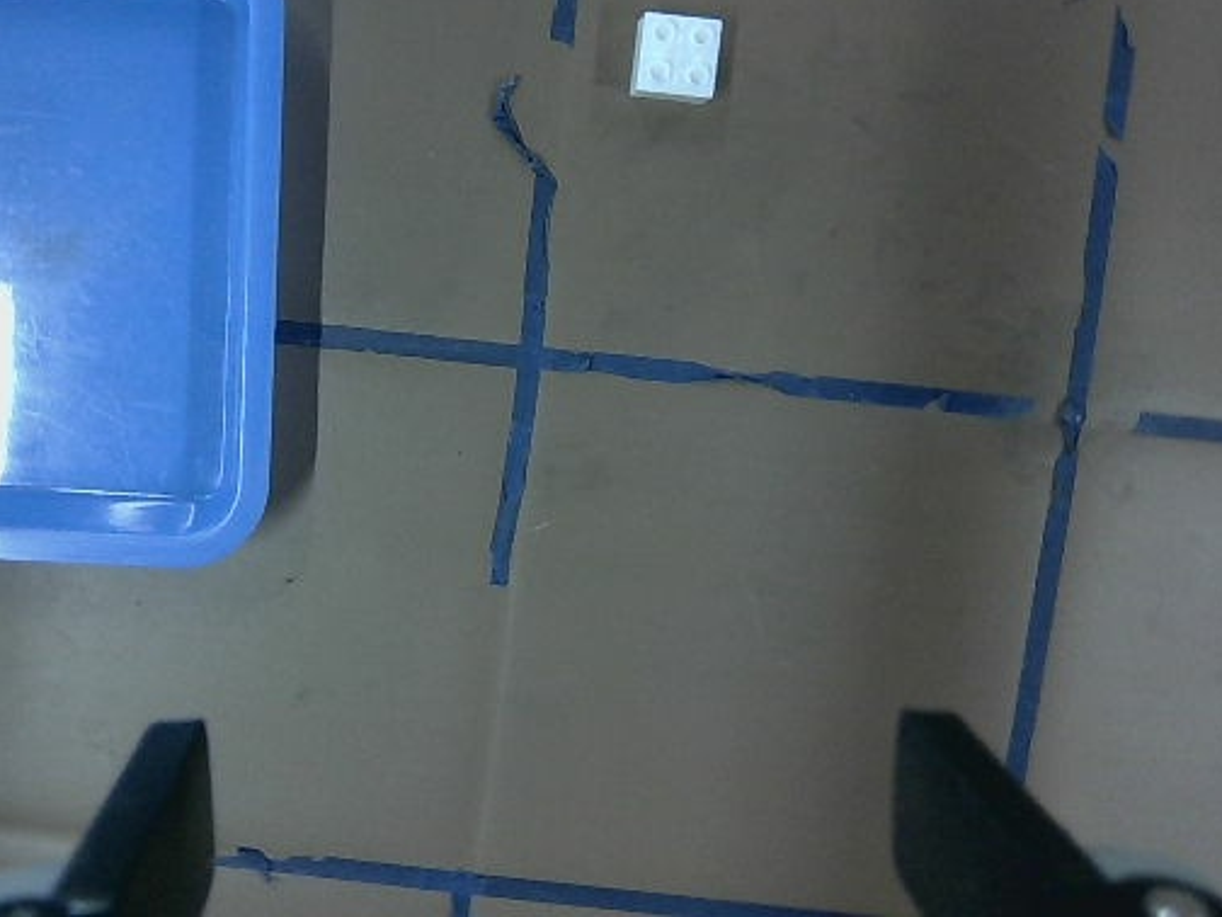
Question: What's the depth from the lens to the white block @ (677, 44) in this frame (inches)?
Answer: 18.1 inches.

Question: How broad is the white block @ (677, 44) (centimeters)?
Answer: 3.4 centimeters.

